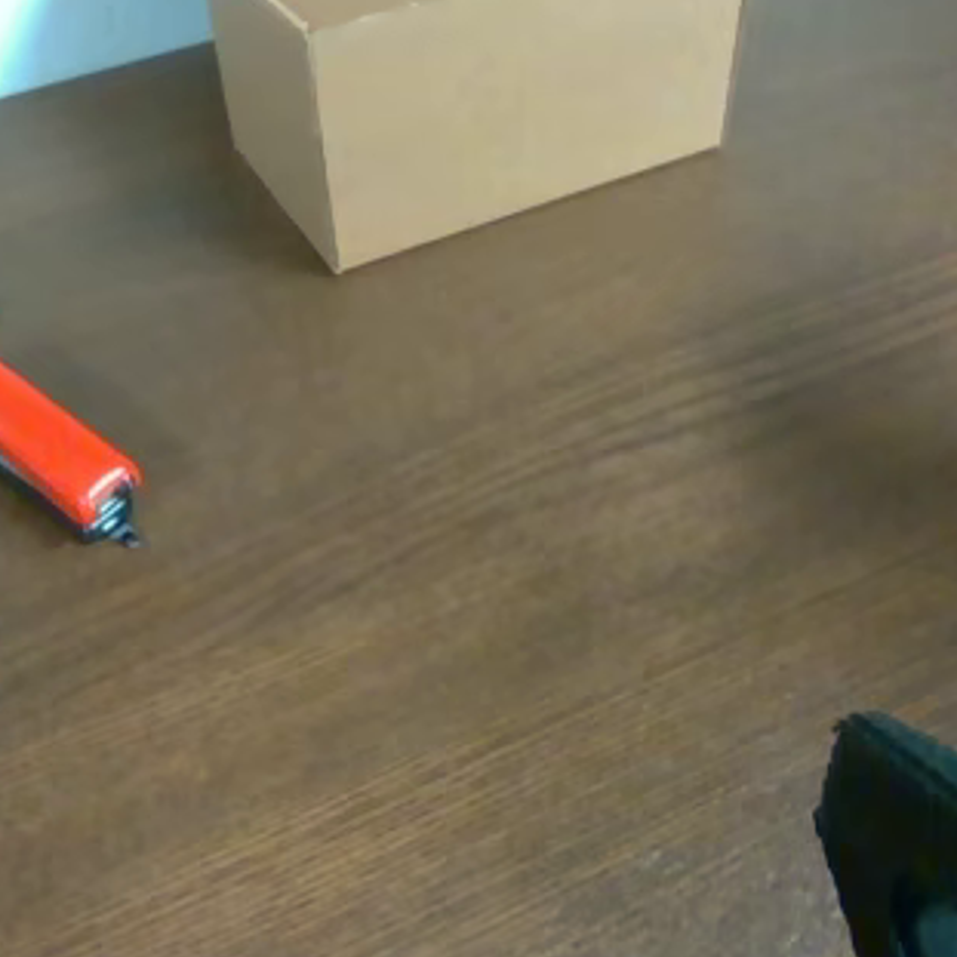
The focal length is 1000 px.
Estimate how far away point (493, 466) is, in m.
0.322
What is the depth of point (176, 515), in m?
0.322
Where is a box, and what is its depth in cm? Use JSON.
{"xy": [481, 7], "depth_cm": 36.3}
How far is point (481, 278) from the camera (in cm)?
39.9
